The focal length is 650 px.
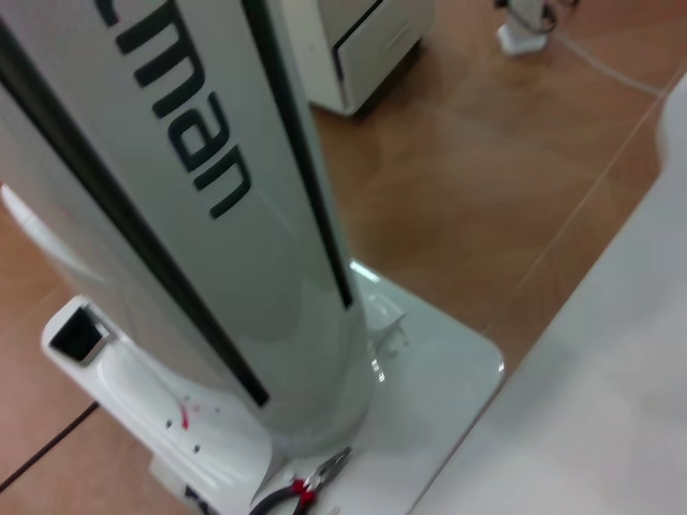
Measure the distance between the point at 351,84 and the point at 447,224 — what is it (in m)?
0.413

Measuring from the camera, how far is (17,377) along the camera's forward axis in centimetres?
122.0

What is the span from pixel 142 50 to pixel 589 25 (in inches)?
55.65

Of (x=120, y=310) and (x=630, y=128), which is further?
(x=630, y=128)

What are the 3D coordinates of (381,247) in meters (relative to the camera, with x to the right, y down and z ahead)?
(0.062, -0.026, 1.299)

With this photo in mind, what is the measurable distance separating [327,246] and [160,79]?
27.4 centimetres

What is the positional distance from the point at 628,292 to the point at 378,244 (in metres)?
0.953

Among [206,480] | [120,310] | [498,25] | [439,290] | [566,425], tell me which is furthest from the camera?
[498,25]

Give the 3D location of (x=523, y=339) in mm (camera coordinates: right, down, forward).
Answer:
(308, 142, 1163)

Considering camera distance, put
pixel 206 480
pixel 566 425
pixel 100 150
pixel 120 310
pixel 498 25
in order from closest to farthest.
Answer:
pixel 566 425
pixel 100 150
pixel 120 310
pixel 206 480
pixel 498 25

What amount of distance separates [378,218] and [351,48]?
38.3 cm

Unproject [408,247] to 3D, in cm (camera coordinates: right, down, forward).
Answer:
(11.5, -2.5, 129.1)

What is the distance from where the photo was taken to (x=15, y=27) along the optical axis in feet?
1.167

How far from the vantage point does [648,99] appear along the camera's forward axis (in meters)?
1.418

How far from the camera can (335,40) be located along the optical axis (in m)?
1.380

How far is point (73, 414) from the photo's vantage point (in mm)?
1166

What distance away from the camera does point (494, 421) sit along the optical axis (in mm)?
333

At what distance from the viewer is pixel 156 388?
2.872 ft

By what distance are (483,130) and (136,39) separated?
112.8cm

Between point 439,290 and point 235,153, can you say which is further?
point 439,290

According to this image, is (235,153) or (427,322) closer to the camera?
(235,153)

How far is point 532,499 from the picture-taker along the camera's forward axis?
0.996 ft

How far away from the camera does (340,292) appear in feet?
2.365
